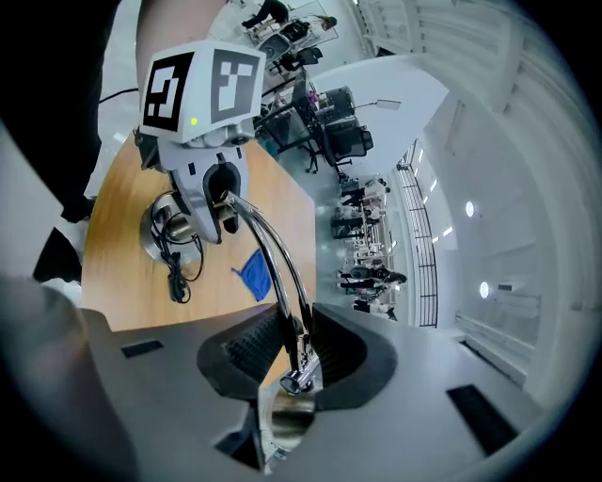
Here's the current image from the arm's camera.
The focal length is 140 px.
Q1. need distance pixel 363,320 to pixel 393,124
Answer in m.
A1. 4.17 m

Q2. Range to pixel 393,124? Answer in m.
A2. 2.42 m

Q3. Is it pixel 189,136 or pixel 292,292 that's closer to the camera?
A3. pixel 189,136

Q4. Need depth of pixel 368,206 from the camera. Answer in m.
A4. 3.75 m

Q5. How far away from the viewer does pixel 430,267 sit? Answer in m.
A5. 4.14 m

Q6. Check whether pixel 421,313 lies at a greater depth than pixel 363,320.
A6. yes

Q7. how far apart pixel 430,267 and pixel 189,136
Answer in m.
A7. 6.56 m

